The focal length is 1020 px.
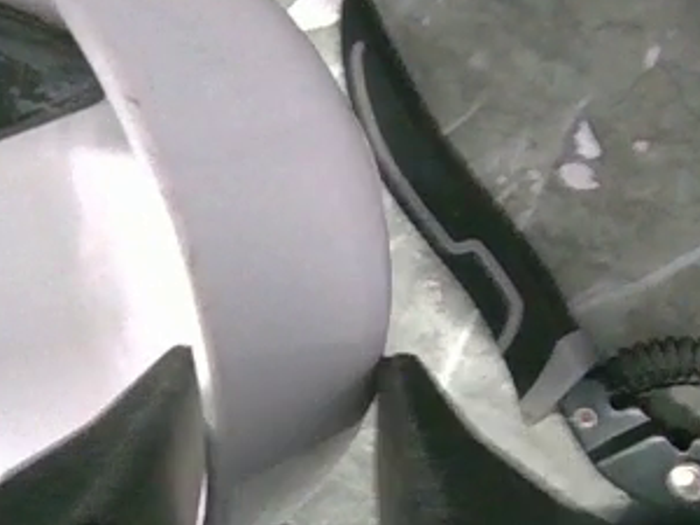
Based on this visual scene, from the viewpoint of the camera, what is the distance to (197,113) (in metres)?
0.120

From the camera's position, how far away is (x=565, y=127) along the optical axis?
212 mm

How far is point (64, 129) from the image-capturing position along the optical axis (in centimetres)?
20.8

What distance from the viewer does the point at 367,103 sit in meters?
0.233

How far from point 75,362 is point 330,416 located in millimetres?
94

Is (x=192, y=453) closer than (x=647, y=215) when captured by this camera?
Yes

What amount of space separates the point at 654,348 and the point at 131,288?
106 mm

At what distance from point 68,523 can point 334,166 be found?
6.4cm

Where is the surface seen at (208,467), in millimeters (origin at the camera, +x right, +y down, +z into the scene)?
(-17, 25, 125)

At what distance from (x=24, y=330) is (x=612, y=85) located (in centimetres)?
13.1

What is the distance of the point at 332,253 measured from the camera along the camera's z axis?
0.129 m

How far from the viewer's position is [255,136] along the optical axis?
0.408ft

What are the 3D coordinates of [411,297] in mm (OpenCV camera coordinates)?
(15, 8, 246)

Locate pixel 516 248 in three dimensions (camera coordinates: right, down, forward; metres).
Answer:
(0.036, -0.003, 0.218)

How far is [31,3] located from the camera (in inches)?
6.78

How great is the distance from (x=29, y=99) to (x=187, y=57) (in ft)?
0.230

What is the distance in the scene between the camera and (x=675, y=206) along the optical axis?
0.200m

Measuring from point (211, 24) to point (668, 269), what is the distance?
0.374ft

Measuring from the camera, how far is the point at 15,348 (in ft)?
0.690
